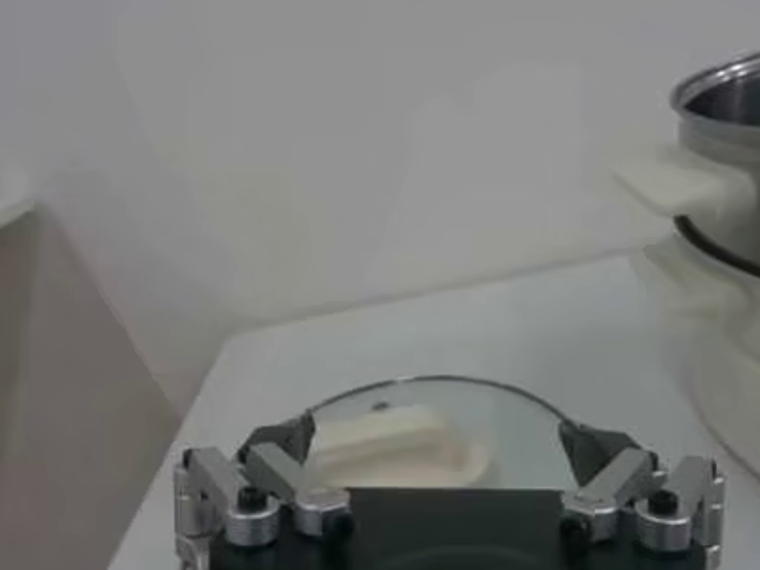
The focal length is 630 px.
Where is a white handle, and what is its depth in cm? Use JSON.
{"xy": [675, 180], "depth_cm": 31.3}
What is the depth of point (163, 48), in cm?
61.5
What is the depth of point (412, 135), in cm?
64.3
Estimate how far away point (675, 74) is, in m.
0.61
